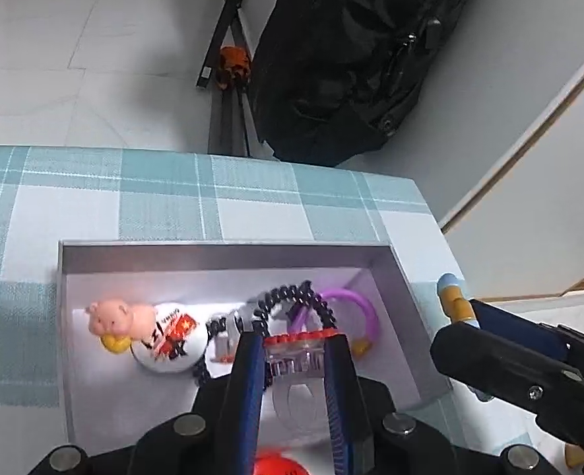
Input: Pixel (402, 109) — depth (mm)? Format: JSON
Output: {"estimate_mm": 491}
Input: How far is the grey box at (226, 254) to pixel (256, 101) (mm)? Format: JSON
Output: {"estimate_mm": 449}
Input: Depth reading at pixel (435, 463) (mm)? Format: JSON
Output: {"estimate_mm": 64}
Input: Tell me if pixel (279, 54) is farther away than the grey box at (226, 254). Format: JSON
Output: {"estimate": true}
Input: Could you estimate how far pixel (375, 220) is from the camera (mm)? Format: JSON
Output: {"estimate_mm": 345}
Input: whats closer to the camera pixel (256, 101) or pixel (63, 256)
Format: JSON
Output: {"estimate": "pixel (63, 256)"}
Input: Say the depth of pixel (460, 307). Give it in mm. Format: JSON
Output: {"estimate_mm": 135}
